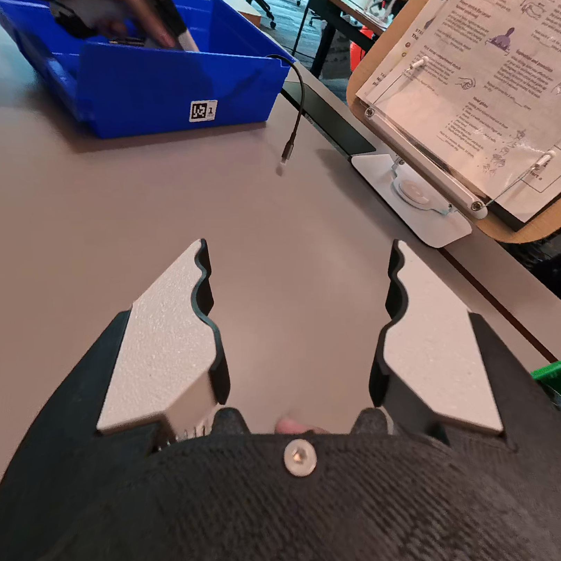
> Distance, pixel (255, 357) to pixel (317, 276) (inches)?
~4.7 in
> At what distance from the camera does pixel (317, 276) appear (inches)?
~12.6 in
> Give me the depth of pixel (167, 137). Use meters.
~0.370 m
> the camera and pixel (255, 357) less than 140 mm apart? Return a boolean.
False
